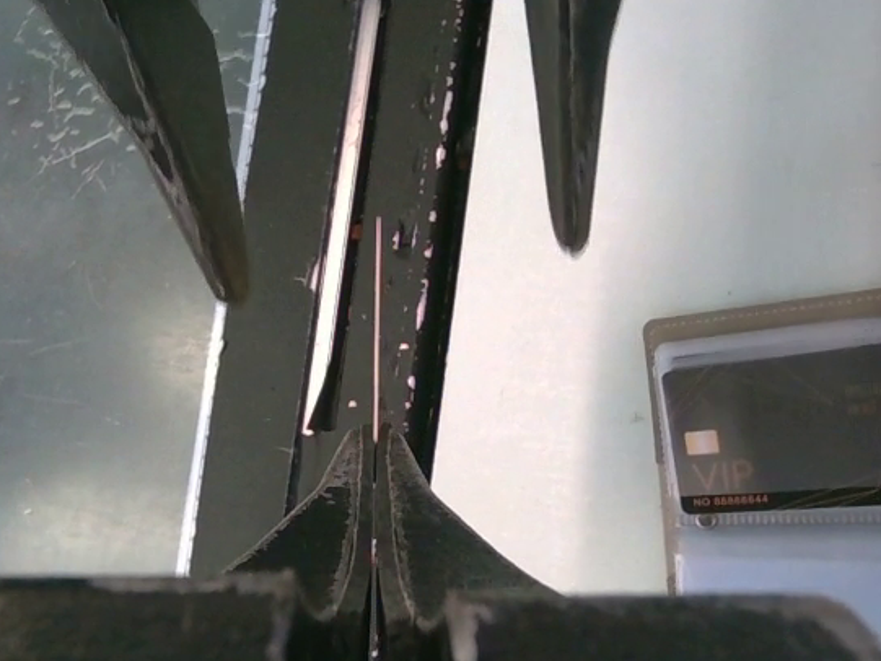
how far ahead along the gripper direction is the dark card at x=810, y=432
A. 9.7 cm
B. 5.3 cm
B.
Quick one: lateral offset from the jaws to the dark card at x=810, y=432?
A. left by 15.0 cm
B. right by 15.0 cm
B.
